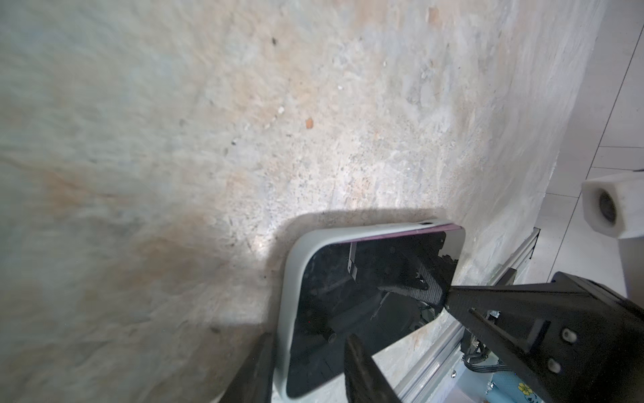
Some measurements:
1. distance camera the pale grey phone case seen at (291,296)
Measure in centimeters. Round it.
8 centimeters
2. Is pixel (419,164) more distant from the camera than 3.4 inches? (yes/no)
yes
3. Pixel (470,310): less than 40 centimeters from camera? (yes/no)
yes
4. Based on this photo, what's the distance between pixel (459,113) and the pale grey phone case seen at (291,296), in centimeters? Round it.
16 centimeters
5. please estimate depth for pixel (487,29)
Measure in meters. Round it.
0.15 meters
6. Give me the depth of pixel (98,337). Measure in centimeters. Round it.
6 centimeters
